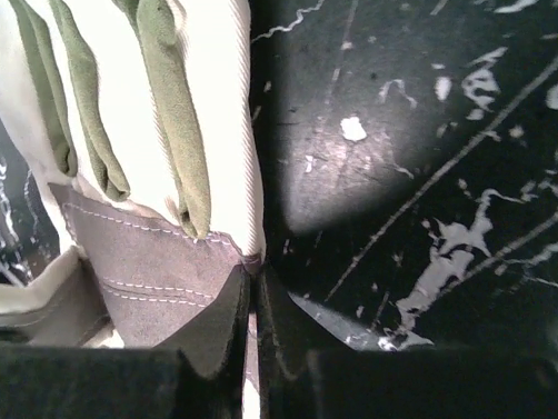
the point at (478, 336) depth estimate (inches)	4
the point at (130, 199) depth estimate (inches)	6
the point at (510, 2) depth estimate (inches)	3
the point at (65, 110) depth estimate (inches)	6
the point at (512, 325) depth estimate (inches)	4
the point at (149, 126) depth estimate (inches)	5
